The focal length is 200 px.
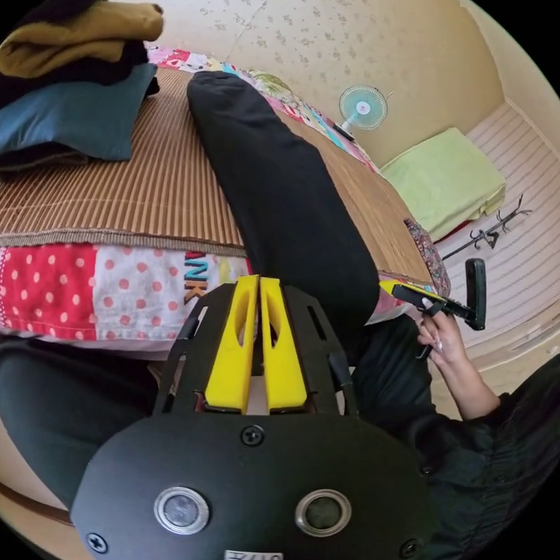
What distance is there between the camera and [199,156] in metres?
0.29

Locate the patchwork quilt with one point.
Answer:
(63,289)

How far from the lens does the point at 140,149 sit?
0.22 metres

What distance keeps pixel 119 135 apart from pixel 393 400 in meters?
0.77

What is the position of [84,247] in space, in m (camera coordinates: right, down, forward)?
(-0.193, -0.033, 0.134)

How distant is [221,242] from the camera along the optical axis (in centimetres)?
23.4

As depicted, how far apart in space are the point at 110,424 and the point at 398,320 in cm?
77.1

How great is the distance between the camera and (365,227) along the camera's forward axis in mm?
579

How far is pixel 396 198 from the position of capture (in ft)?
4.12

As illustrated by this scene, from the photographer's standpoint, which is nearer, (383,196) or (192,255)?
(192,255)

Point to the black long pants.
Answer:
(280,184)

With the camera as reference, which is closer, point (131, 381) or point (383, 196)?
point (131, 381)

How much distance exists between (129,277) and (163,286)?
0.04m

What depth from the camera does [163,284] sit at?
7.14 inches

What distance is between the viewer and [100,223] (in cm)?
14.7

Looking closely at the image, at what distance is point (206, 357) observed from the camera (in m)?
0.07

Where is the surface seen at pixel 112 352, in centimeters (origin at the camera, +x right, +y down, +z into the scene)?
(-20.5, 9.0, 17.8)

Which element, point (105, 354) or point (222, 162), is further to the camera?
point (222, 162)

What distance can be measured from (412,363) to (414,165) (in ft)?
8.92

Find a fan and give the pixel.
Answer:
(362, 108)
